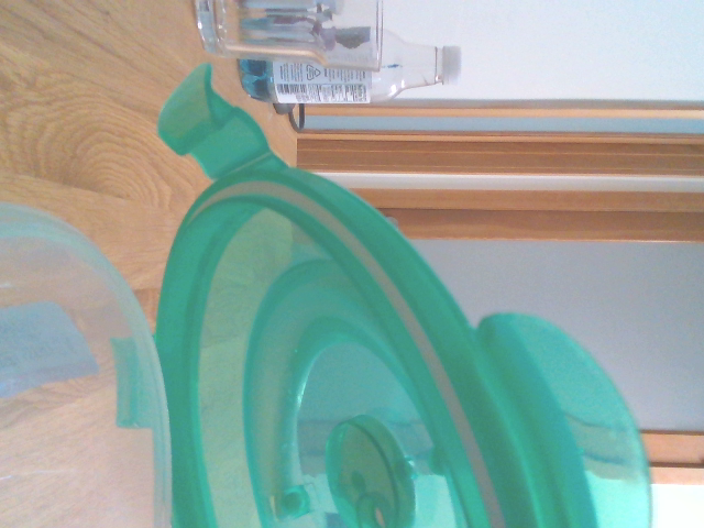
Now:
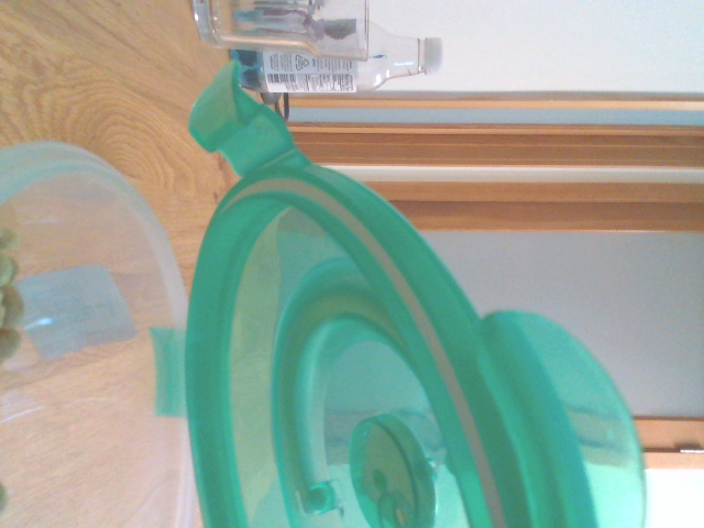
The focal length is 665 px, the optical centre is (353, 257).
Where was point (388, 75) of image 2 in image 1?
[404, 85]
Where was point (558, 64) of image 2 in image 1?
[585, 71]
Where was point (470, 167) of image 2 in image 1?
[493, 175]
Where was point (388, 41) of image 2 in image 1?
[404, 50]
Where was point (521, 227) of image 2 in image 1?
[546, 236]
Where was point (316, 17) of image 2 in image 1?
[327, 25]
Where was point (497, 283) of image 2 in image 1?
[520, 293]
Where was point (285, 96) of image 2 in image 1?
[300, 106]
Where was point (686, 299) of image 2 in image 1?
out of view
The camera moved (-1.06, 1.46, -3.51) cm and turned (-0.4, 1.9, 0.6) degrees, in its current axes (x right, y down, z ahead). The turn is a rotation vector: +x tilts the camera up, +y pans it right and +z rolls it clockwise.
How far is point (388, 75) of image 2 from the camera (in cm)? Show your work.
Match in image 1: (404, 85)
Lens distortion: small
Without the rotation = (404, 85) rotated by (0.4, -1.9, -0.6) degrees = (380, 80)
Disparity in x = 380 - 388 = -8 px, too small to triangulate
Depth by eye: about 68.5 cm
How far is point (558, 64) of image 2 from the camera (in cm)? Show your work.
Match in image 1: (585, 71)
Lens distortion: small
Without the rotation = (585, 71) rotated by (0.4, -1.9, -0.6) degrees = (559, 66)
Disparity in y = 66 - 64 = 2 px, too small to triangulate
Depth by eye: about 140.1 cm
